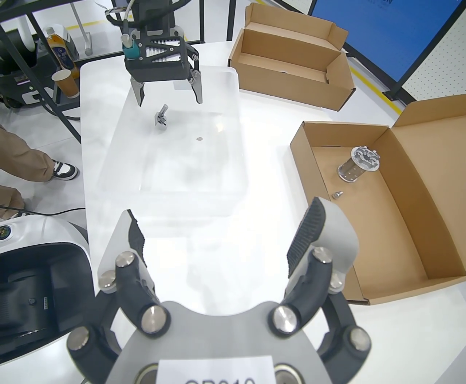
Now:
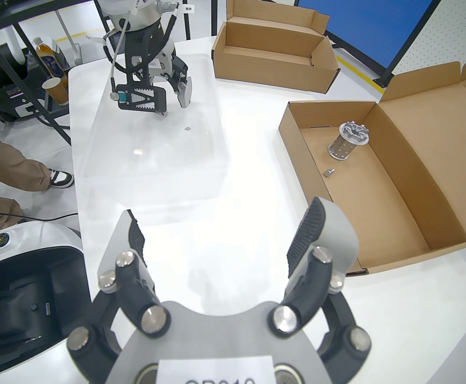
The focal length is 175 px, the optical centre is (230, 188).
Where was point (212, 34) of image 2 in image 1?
[228, 38]
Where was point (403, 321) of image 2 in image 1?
[397, 347]
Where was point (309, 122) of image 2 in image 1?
[321, 141]
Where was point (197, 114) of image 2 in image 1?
[210, 125]
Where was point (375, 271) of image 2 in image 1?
[376, 303]
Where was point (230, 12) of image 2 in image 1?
[248, 18]
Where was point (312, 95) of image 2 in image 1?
[325, 112]
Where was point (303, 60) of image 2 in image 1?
[318, 74]
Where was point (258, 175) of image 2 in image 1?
[267, 192]
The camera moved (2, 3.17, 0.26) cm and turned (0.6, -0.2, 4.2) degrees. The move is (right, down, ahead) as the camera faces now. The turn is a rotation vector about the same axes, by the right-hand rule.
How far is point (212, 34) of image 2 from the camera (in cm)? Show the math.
In image 1: (228, 38)
Lens distortion: too large to triangulate
Depth ≈ 70.4 cm
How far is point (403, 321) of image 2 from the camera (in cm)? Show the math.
In image 1: (397, 347)
Lens distortion: too large to triangulate
Depth ≈ 23.2 cm
